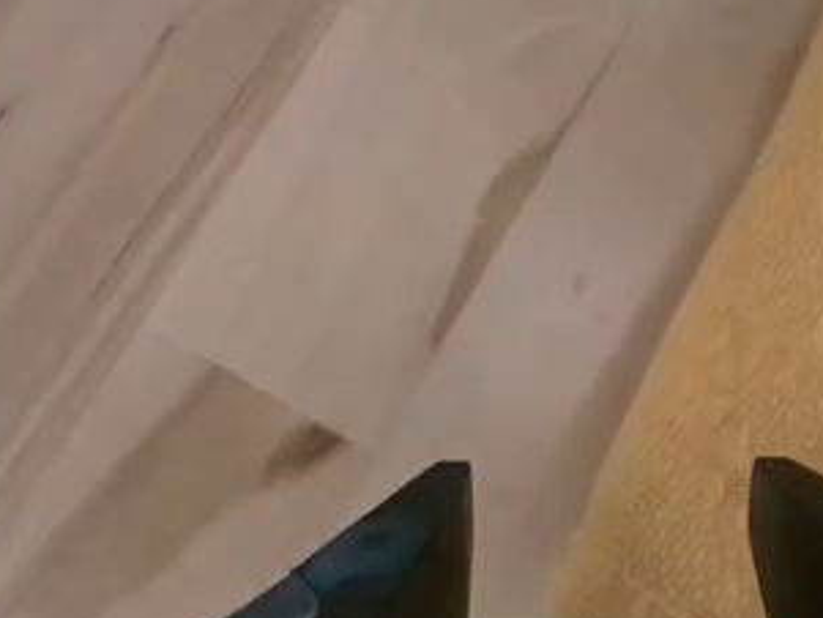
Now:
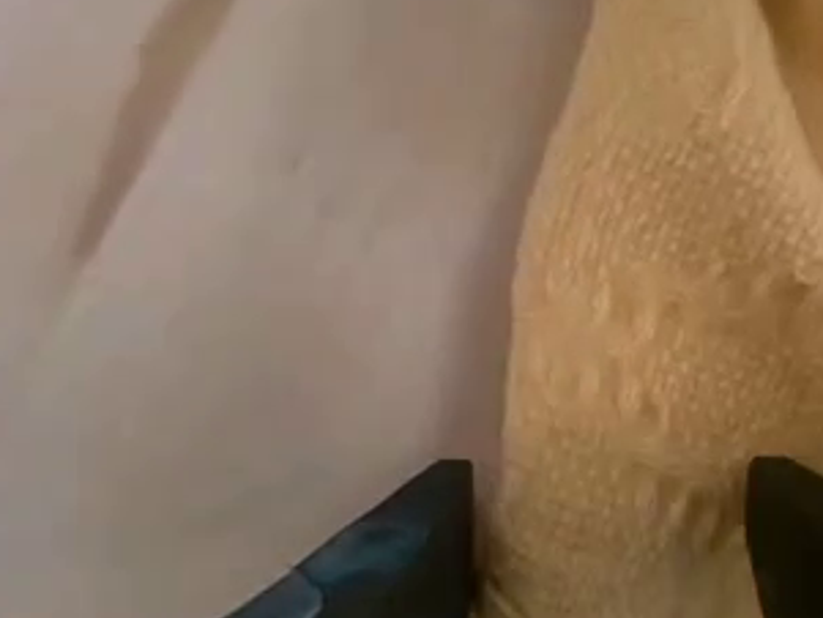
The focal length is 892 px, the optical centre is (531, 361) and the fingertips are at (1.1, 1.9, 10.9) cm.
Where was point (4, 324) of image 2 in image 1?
[382, 386]
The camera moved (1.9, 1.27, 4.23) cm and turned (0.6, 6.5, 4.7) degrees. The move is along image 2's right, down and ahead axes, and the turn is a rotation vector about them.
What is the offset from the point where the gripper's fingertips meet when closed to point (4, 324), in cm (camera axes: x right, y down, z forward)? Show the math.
In image 1: (382, 386)
Lens distortion: small
With the camera's turn undone = (382, 386) rotated by (-0.6, -6.5, -4.7) degrees = (279, 413)
Disparity in x = 279 - 4 = 275 px
Pixels from centre = 279 - 531 = -252 px
Depth = (focal length * move right - pixels from centre * move ahead) / disparity = (892 * 1.9 - (-252) * 4.23) / 275 = (1694.8 - (-1065.96)) / 275 = 2760.76 / 275 = 10.0 cm
Right of the camera = (x - centre x) * depth / focal length = (4 - 531) * 10.0 / 892 = -5.9 cm
Down from the camera = (y - centre y) * depth / focal length = (324 - 361) * 10.0 / 892 = -0.4 cm
Offset = (right, down, depth) - fingertips = (-5.9, -0.4, 10.0) - (1.1, 1.9, 10.9) = (-7.0, -2.3, -0.9) cm
Would closing now pinch that exact spot? no
